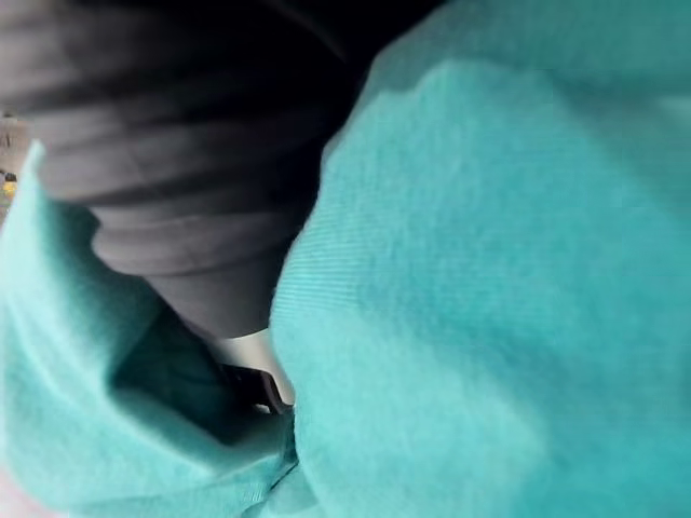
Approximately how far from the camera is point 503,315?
0.04 m

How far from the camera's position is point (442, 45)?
0.05 metres

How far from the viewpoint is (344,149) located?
2.26 inches

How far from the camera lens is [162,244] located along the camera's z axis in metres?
0.06

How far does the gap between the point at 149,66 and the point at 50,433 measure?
86 millimetres

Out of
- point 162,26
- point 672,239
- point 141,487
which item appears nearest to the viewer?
point 672,239

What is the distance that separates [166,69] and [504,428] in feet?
0.26

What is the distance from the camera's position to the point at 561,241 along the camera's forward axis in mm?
41

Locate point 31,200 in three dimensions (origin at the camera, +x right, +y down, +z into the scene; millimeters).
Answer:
(-62, -14, 66)

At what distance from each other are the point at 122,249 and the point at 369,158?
5.2cm

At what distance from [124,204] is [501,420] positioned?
72 millimetres

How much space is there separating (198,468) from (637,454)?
7.7 cm

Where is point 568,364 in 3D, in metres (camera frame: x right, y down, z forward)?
(0.029, 0.012, 0.041)

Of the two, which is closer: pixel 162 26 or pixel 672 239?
pixel 672 239

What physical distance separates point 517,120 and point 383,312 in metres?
0.03

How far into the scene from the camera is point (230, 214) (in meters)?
0.07

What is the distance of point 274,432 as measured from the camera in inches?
3.13

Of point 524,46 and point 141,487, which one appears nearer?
point 524,46

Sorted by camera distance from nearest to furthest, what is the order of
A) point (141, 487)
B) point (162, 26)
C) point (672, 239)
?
1. point (672, 239)
2. point (162, 26)
3. point (141, 487)

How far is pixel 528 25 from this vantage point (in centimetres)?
4.3

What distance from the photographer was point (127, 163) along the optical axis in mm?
57

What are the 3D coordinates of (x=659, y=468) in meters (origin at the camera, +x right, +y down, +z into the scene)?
(0.037, 0.022, 0.036)

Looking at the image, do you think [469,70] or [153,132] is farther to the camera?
[153,132]
